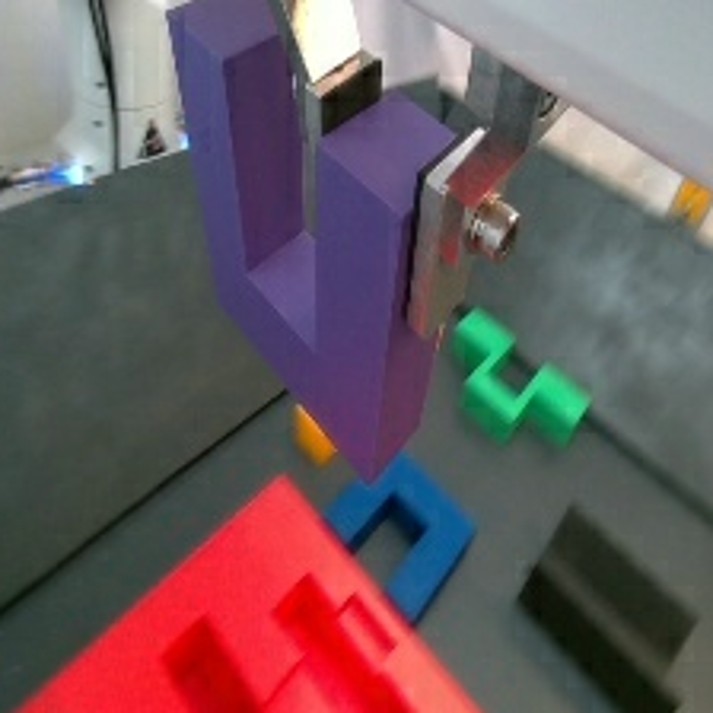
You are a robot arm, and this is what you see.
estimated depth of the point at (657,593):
43 centimeters
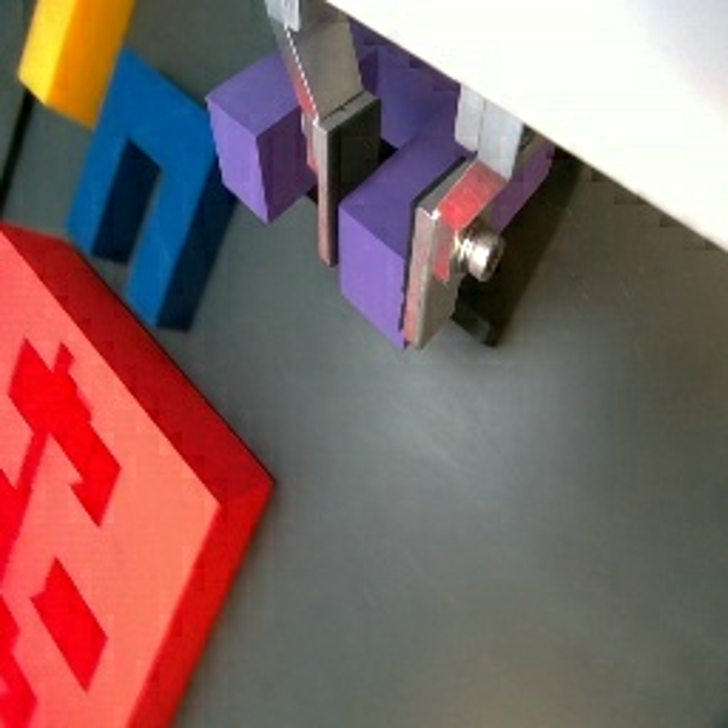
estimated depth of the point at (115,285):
32 centimeters
